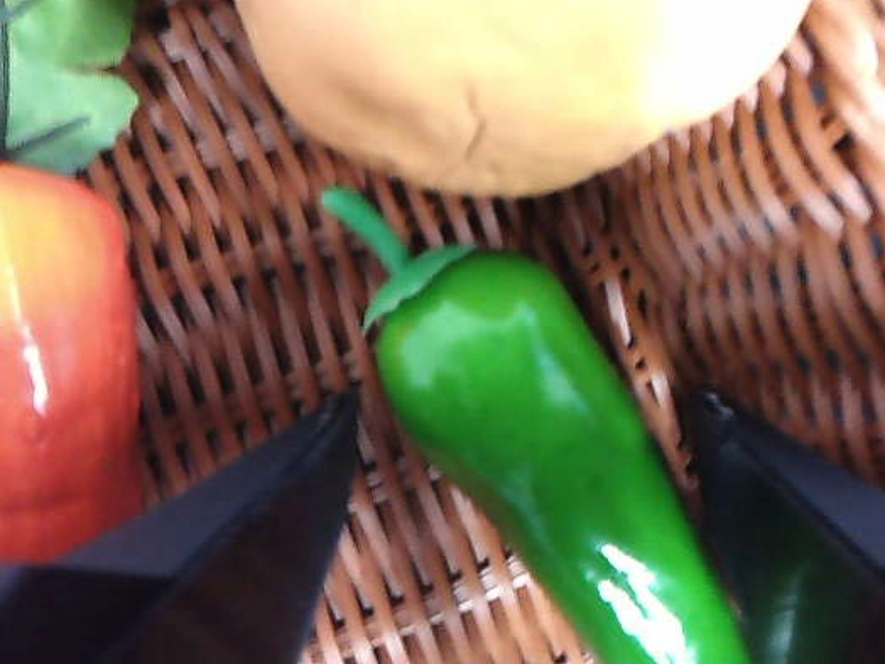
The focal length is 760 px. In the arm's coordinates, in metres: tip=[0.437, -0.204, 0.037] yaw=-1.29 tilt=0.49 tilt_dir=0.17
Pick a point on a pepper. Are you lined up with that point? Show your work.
Pepper: pixel (539, 451)
Going straight down, the gripper lands at: (525, 414)
Gap right in the image ≈ 0.001 m
Gap up in the image ≈ -0.004 m
Image right, in the arm's axes = (cos(yaw), sin(yaw)) = (cos(-1.29), sin(-1.29)) = (0.277, -0.961)
Image up, in the arm's axes = (-sin(yaw), cos(yaw)) = (0.961, 0.277)
Move = gap right × image right + gap up × image up = 0.001 × (0.277, -0.961) + (-0.004) × (0.961, 0.277) = (-0.004, -0.002) m
Target = tip + move = (0.437, -0.204) + (-0.004, -0.002) = (0.433, -0.206) m
Length of the move = √((-0.004)² + (-0.002)²) = 0.004 m
Lined up (within 0.02 m)? 0.004 < 0.02, so yes
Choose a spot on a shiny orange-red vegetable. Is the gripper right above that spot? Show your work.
Shiny orange-red vegetable: pixel (41, 362)
Going straight down, the gripper lands at: (525, 414)
Gap right in the image ≈ -0.069 m
Gap up in the image ≈ 0.010 m
Image right, in the arm's axes = (cos(yaw), sin(yaw)) = (cos(-1.29), sin(-1.29)) = (0.277, -0.961)
Image up, in the arm's axes = (-sin(yaw), cos(yaw)) = (0.961, 0.277)
Move = gap right × image right + gap up × image up = -0.069 × (0.277, -0.961) + 0.010 × (0.961, 0.277) = (-0.010, 0.069) m
Target = tip + move = (0.437, -0.204) + (-0.010, 0.069) = (0.427, -0.135) m
Length of the move = √((-0.010)² + 0.069²) = 0.070 m
Lined up (within 0.02 m)? 0.070 ≥ 0.02, so no
